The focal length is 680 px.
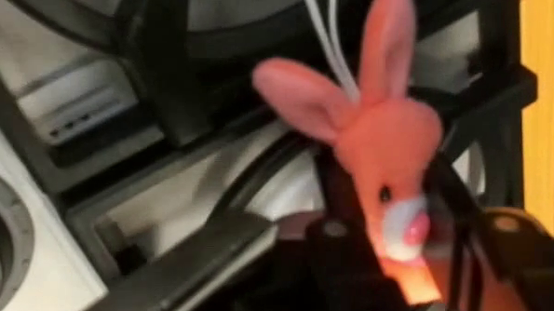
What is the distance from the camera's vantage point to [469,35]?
0.626ft

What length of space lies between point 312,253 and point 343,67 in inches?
2.06

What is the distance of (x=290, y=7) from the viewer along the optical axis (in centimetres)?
15.7

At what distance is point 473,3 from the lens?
0.17 metres

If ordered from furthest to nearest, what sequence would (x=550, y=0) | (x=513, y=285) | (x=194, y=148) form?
(x=550, y=0)
(x=194, y=148)
(x=513, y=285)

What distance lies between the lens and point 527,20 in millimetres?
225

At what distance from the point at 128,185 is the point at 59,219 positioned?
0.078ft

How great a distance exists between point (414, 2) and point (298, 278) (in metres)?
0.08

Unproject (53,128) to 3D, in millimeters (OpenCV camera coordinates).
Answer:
(-50, -6, 154)

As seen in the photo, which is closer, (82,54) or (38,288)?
(82,54)

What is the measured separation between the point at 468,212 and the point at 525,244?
0.02 meters

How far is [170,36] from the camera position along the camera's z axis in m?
0.14

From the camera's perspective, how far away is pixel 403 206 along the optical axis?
0.500 ft

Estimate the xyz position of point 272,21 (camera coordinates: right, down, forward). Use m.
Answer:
(-0.001, -0.030, 0.154)

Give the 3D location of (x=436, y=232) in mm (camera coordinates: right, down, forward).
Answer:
(35, 17, 151)

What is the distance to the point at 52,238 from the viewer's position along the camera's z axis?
6.73 inches

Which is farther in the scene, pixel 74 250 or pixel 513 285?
pixel 74 250

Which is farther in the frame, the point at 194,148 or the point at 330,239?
the point at 194,148

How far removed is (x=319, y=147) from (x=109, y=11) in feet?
0.20

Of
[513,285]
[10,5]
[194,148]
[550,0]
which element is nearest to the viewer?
[513,285]

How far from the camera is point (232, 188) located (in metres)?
0.17

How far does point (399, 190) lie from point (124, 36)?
0.224 ft

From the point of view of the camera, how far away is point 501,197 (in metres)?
0.21
